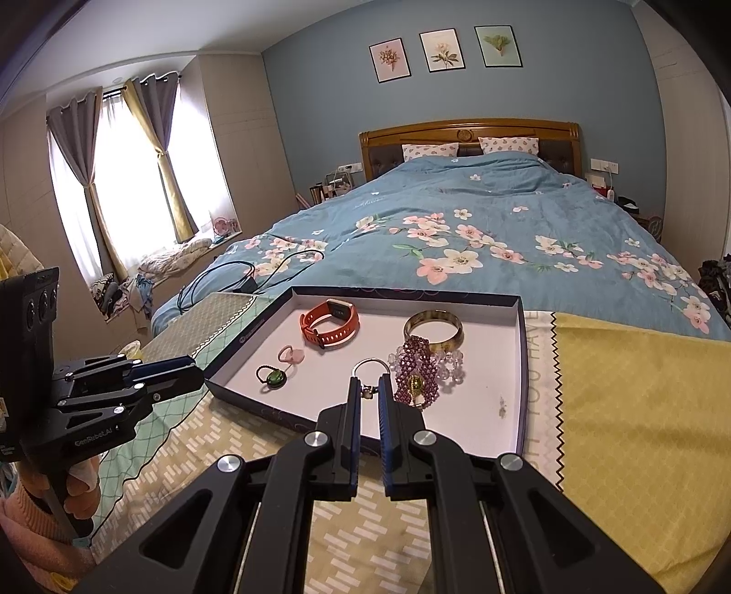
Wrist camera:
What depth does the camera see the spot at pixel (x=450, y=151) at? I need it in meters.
The spot at pixel (x=450, y=151) lies at roughly 1.71 m from the camera.
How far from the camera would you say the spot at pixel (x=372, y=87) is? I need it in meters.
Relative to the camera, the spot at pixel (x=372, y=87) sits at a depth of 1.79 m.
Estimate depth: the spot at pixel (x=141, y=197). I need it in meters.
The distance from the camera to the spot at pixel (x=141, y=197) is 1.66 m.
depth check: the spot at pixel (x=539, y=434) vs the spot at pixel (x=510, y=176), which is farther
Given the spot at pixel (x=539, y=434) and the spot at pixel (x=510, y=176), the farther one from the lens is the spot at pixel (x=510, y=176).
